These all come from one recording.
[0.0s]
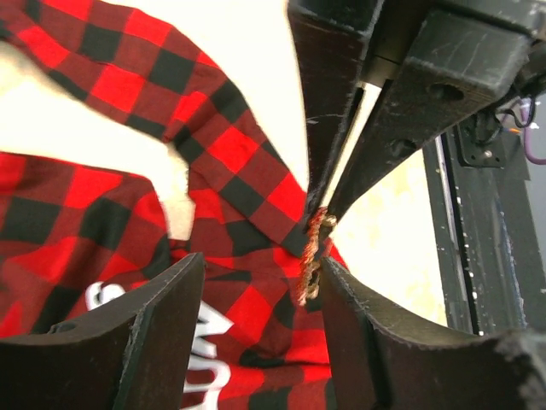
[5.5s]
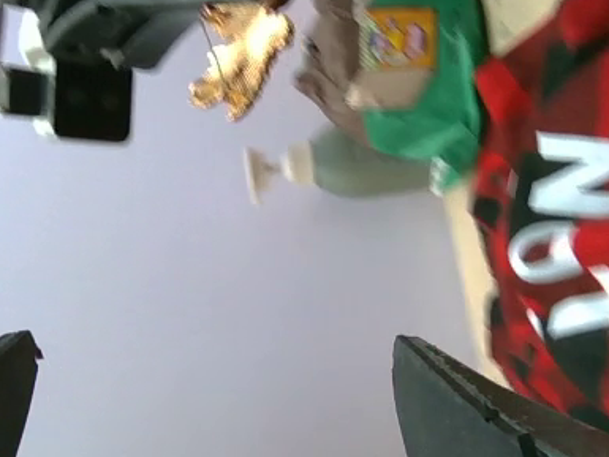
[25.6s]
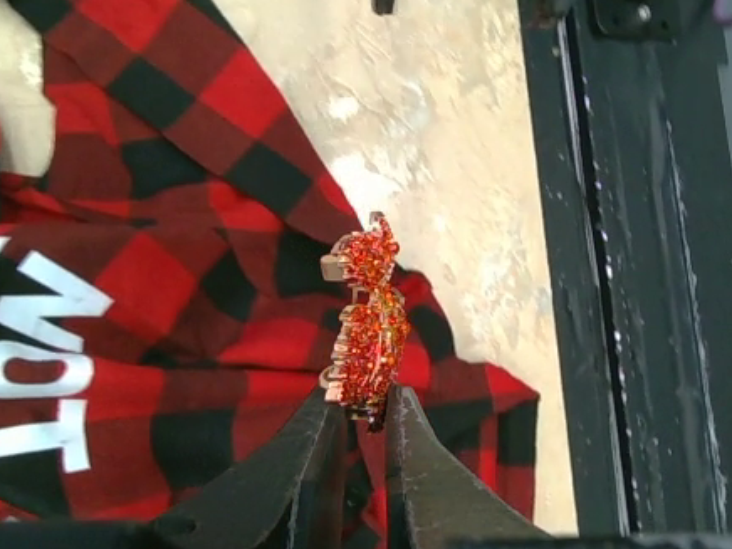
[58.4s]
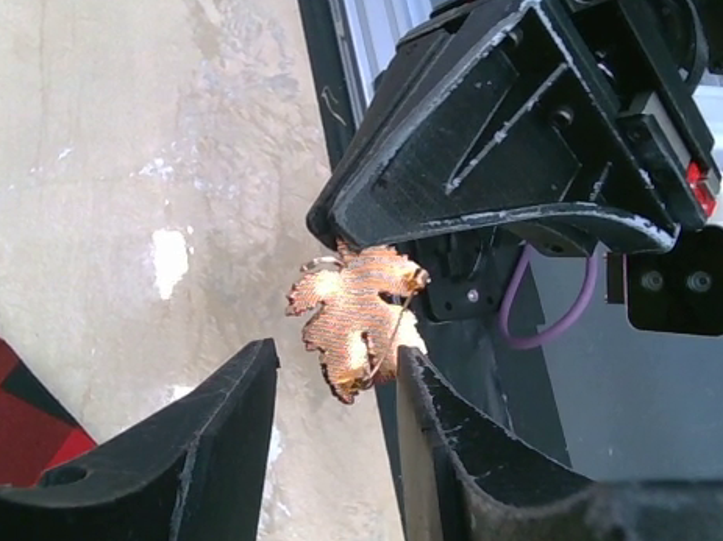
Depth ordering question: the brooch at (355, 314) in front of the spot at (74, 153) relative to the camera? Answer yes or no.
yes

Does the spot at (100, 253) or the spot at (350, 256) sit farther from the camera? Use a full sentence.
Between the spot at (100, 253) and the spot at (350, 256), the more distant from the lens is the spot at (100, 253).

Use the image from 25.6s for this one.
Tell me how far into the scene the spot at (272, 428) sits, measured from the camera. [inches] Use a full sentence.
From the lens, the spot at (272, 428) is about 12.3 in away.

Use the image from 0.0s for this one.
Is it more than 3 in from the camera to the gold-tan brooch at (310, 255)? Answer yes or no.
yes

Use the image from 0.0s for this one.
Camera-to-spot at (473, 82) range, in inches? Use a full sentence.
The spot at (473, 82) sits 2.7 in from the camera.

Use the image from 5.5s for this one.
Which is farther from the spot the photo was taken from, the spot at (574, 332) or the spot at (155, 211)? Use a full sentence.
Out of the spot at (574, 332) and the spot at (155, 211), the one further from the camera is the spot at (155, 211).

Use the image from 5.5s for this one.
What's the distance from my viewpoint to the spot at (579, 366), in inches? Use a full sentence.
The camera is separated from the spot at (579, 366) by 8.9 in.

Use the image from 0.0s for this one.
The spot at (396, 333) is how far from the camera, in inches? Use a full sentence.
The spot at (396, 333) lies at roughly 2.7 in from the camera.

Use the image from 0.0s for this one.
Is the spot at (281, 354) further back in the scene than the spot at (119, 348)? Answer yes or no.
yes

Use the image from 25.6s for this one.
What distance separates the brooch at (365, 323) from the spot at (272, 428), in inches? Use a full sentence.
In the real scene, the brooch at (365, 323) and the spot at (272, 428) are separated by 7.7 in, point to point.

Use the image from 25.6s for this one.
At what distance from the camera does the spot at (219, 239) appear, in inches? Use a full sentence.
The spot at (219, 239) has a depth from the camera of 12.3 in.

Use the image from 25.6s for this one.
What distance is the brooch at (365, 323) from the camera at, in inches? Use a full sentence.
The brooch at (365, 323) sits 5.3 in from the camera.

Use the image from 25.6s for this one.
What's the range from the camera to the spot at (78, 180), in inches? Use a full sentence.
Looking through the camera, the spot at (78, 180) is about 12.8 in away.

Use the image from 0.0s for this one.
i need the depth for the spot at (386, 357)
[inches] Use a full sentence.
The camera's distance to the spot at (386, 357) comes out to 2.4 in.

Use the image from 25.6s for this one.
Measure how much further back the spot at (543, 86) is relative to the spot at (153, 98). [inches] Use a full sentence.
Along the optical axis, the spot at (543, 86) lies beyond the spot at (153, 98) by 3.3 in.

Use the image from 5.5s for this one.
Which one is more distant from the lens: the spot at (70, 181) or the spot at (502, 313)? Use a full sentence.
For the spot at (70, 181) versus the spot at (502, 313), the deeper object is the spot at (70, 181).

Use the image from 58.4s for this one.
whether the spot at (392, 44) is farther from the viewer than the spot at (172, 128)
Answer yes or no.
yes

